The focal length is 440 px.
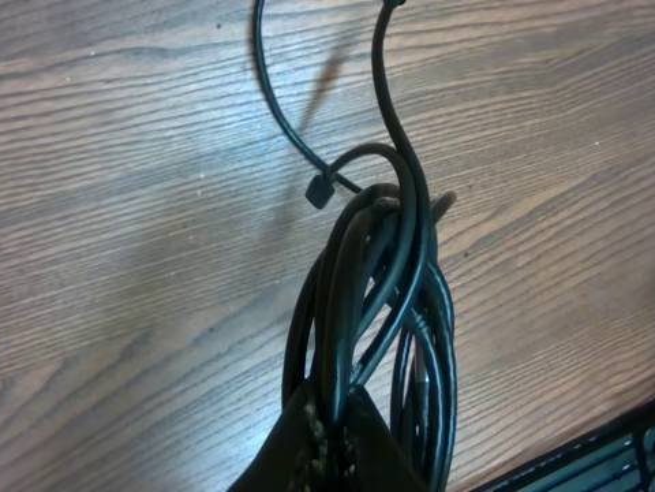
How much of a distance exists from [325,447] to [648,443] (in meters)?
0.39

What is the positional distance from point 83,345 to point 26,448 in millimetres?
70

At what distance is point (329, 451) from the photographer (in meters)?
0.07

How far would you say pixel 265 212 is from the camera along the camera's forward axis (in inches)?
11.01

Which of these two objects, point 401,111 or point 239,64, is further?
point 401,111

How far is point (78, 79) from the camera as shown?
0.816 ft

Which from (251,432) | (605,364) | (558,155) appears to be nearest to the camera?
(251,432)

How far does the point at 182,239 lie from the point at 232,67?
0.11m

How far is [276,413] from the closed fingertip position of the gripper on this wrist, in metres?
0.22

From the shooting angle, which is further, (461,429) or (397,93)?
(461,429)

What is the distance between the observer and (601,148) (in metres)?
0.33

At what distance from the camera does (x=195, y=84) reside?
10.31 inches

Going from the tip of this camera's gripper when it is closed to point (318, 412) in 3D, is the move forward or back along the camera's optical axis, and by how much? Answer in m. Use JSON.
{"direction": "back", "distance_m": 0.017}

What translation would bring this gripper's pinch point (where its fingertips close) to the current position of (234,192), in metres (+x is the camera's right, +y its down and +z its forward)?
(-0.059, -0.067, 0.179)

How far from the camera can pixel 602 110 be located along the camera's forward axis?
0.32m

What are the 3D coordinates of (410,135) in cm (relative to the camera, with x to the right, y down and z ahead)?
(5.5, -7.3, 29.4)

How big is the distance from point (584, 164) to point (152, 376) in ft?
1.11

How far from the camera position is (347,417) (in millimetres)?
76

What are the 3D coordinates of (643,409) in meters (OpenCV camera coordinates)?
(0.268, 0.138, 0.365)

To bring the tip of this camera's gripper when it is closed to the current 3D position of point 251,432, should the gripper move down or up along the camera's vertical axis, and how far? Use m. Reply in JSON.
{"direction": "down", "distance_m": 0.090}

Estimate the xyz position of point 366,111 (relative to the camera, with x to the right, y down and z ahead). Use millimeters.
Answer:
(25, -87, 286)

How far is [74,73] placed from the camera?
248mm

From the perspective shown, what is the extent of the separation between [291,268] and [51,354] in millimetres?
149

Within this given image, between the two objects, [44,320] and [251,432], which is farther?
[251,432]

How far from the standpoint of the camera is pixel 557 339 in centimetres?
34.0

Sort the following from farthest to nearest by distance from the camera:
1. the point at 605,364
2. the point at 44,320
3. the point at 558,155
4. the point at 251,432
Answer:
the point at 605,364 > the point at 558,155 > the point at 251,432 > the point at 44,320

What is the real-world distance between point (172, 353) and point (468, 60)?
27.2 centimetres
